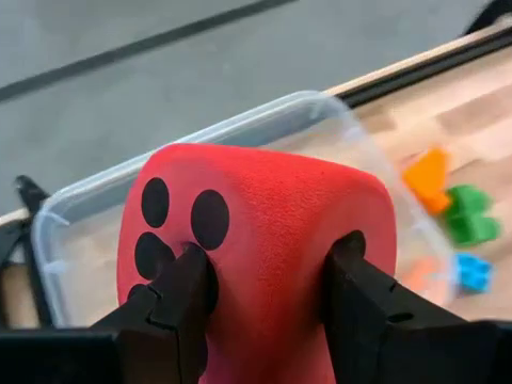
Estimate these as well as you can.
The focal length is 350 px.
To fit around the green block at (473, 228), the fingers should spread 3.0 centimeters.
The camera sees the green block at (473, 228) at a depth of 35.8 centimeters.
